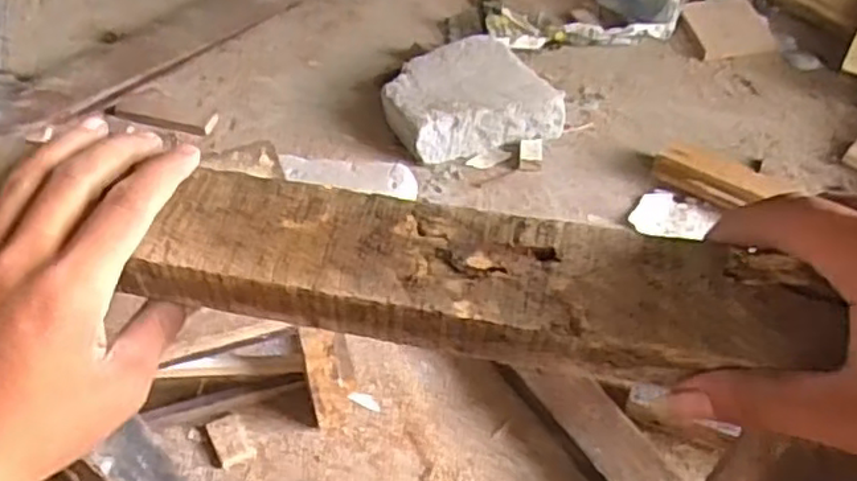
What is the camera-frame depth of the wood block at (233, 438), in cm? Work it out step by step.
Opposite edges: (220, 417), (241, 464)
Real span across the view ≈ 5.4 cm
Apparent span = √((241 - 220)² + (464 - 417)²) = 51 px
Focal length ≈ 780 px
Depth = focal length · real span / apparent span = 780 · 5.4 / 51 = 82.6 cm
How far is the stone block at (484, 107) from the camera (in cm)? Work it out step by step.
Opposite edges: (394, 134), (564, 93)
Real span across the view ≈ 24.6 cm
Apparent span = √((564 - 394)² + (134 - 93)²) = 175 px
Depth = focal length · real span / apparent span = 780 · 24.6 / 175 = 109.6 cm
